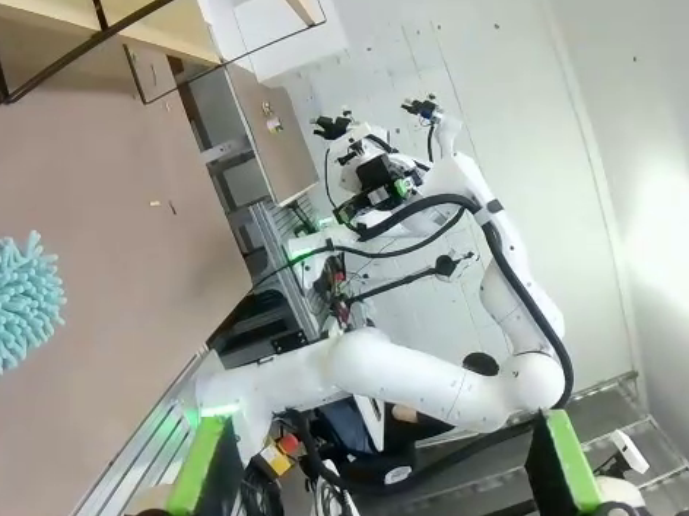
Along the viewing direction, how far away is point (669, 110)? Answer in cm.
219.0
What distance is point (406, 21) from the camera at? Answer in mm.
3279
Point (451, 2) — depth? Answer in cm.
322.1
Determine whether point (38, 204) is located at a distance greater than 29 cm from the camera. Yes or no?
Yes
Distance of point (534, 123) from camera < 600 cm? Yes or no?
Yes
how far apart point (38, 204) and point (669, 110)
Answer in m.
2.628
